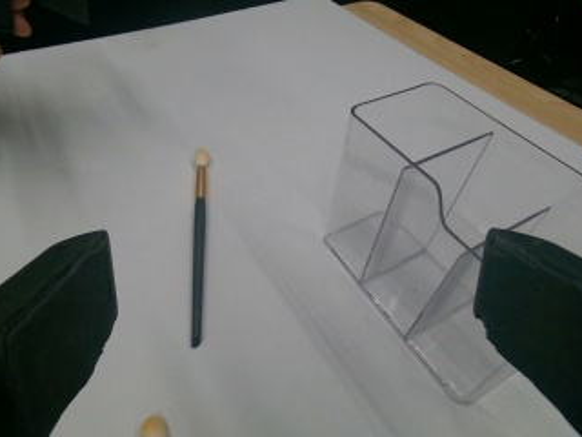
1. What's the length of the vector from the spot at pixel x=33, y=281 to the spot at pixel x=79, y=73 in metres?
Approx. 0.406 m.
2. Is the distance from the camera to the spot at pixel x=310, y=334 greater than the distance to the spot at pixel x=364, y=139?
Yep.
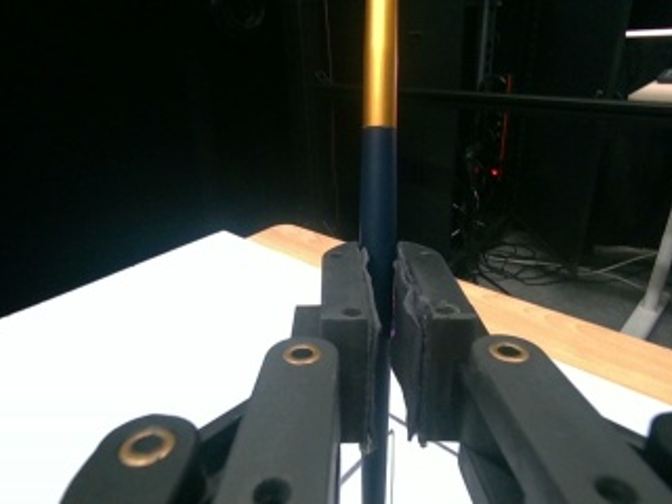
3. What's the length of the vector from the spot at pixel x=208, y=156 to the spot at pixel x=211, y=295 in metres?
Approx. 0.696 m.
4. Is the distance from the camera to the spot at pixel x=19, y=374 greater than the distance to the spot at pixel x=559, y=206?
Nope.
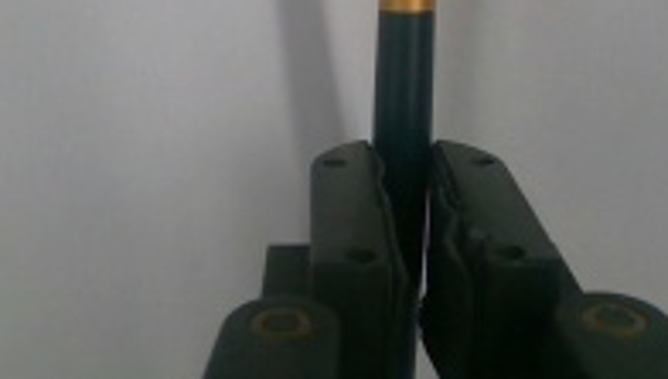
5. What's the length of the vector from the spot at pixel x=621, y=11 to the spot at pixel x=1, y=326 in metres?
Approx. 0.122 m.
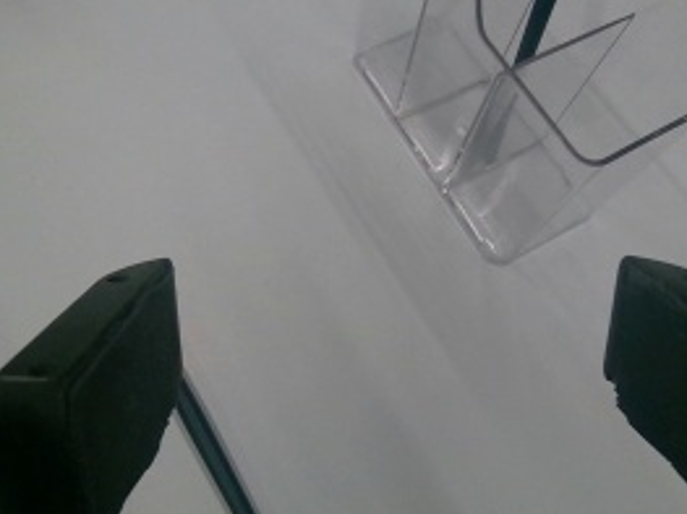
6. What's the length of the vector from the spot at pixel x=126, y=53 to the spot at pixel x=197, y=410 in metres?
Approx. 0.174 m.
